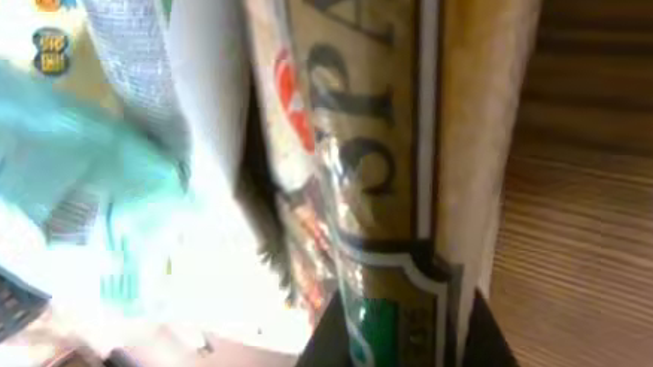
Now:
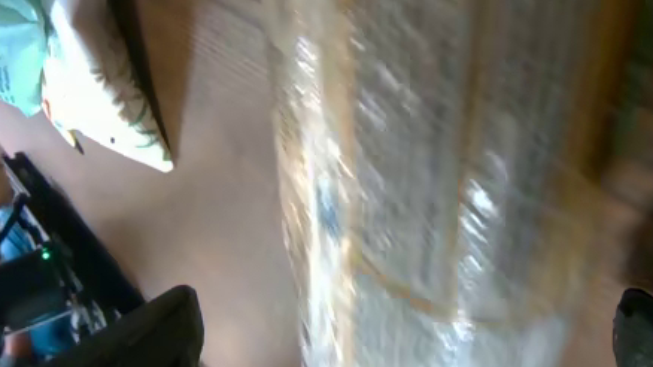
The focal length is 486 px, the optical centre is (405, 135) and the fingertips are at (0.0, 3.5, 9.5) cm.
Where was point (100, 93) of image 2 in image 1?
[266, 275]
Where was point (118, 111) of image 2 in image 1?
[280, 293]
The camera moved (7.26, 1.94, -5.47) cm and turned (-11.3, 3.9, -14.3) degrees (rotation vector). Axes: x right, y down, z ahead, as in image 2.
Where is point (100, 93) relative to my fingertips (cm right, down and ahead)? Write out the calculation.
Match in image 1: (266, 275)
Lens distortion: small
Corrected for the turn = (266, 275) rotated by (11.3, -3.9, 14.3) degrees = (216, 137)
Parallax in x = 216 - 100 = 116 px
Pixels from centre = 216 - 405 = -189 px
Depth = (focal length × move right - pixels from centre × move ahead) / parallax = (486 × 7.26 - (-189) × (-5.47)) / 116 = (3528.36 - 1033.83) / 116 = 2494.53 / 116 = 21.5 cm
Right of the camera = (x - centre x) × depth / focal length = (100 - 405) × 21.5 / 486 = -13.5 cm
Down from the camera = (y - centre y) × depth / focal length = (93 - 135) × 21.5 / 486 = -1.9 cm
Offset = (right, down, depth) - fingertips = (-13.5, -1.9, 21.5) - (0.0, 3.5, 9.5) = (-13.5, -5.4, 12.0) cm
If I closed now, would that point be between the fingertips? no
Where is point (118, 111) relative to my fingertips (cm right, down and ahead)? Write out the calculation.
Match in image 1: (280, 293)
Lens distortion: small
Corrected for the turn = (280, 293) rotated by (11.3, -3.9, 14.3) degrees = (226, 157)
Parallax in x = 226 - 118 = 108 px
Pixels from centre = 226 - 405 = -179 px
Depth = (focal length × move right - pixels from centre × move ahead) / parallax = (486 × 7.26 - (-179) × (-5.47)) / 108 = (3528.36 - 979.13) / 108 = 2549.23 / 108 = 23.6 cm
Right of the camera ≈ -14.1 cm
Down from the camera ≈ -1.2 cm
Offset = (right, down, depth) - fingertips = (-14.1, -1.2, 23.6) - (0.0, 3.5, 9.5) = (-14.1, -4.7, 14.1) cm
If I closed now, would that point be between the fingertips? no
